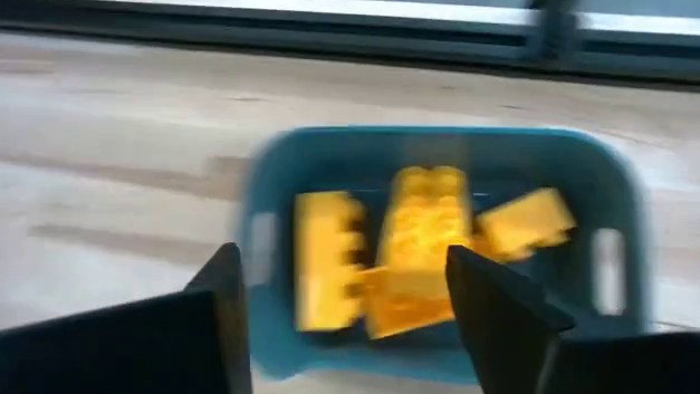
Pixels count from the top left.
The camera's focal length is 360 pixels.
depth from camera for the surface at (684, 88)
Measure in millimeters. It's roughly 190 mm from the lens.
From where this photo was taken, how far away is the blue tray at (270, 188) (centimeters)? Close to 16.8 cm.
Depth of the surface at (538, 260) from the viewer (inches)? Maybe 7.1 in.
